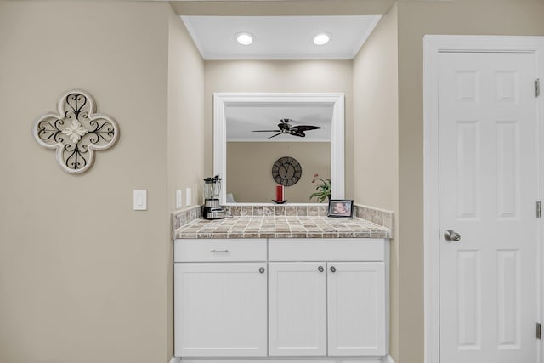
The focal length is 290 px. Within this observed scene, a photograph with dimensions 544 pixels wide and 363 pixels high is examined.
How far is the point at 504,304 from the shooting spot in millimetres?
1729

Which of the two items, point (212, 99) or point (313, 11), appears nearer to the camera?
point (313, 11)

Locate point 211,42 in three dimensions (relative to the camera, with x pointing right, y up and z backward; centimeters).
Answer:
(-49, 112, -234)

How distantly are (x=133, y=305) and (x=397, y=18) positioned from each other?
2.32 metres

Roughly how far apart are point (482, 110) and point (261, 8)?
4.83 ft

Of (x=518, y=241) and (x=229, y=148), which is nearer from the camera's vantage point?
(x=518, y=241)

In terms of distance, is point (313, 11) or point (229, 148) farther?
point (229, 148)

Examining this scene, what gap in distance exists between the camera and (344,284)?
181cm

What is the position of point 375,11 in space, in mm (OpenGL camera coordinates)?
(656, 1079, -1838)

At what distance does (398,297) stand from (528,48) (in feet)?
5.47

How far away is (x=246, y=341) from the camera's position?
1807mm

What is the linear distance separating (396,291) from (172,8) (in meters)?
2.20

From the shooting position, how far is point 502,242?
1718 millimetres

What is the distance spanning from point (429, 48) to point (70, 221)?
2363 mm

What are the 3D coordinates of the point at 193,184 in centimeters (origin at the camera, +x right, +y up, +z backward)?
(-61, -3, -224)

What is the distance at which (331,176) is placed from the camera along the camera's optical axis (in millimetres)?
2680

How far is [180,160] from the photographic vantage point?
1.96 m

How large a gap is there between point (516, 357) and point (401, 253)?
92cm

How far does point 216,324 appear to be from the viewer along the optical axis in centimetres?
181

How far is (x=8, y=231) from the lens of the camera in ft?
5.63

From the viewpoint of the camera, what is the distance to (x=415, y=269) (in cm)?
172
